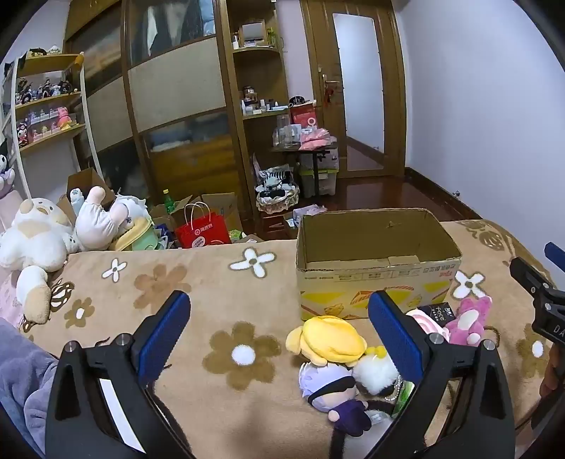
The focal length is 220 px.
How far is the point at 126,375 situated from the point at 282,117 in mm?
1316

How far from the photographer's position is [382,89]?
61.29 inches

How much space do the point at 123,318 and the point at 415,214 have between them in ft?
2.008

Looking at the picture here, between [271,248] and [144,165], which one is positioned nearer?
[271,248]

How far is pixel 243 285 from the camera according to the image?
1.332 ft

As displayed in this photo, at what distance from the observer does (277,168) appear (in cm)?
143.1

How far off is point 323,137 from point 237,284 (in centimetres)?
96.8

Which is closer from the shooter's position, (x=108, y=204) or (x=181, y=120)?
(x=108, y=204)

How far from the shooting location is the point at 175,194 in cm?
146.3

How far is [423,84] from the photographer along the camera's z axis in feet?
4.185

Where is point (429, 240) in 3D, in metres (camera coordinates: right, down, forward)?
(0.276, 0.019, 0.333)

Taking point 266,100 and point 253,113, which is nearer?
point 253,113

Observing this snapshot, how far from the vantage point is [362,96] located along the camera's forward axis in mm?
1622

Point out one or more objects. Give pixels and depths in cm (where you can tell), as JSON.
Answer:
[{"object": "flowered blanket", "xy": [198, 282], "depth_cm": 42.4}, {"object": "yellow-hatted plush doll", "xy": [328, 343], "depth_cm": 22.0}, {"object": "pink bear plush", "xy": [470, 321]}, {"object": "purple-haired doll", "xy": [335, 388], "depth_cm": 18.2}, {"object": "open cardboard box", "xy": [378, 279], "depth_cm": 25.4}, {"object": "red bag", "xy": [201, 233], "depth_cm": 96.7}]

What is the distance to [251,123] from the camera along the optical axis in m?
1.345

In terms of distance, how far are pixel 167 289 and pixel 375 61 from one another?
2.256 m

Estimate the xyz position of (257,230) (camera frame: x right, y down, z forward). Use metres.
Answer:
(-0.137, -0.002, 1.366)

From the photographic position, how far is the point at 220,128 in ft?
4.113
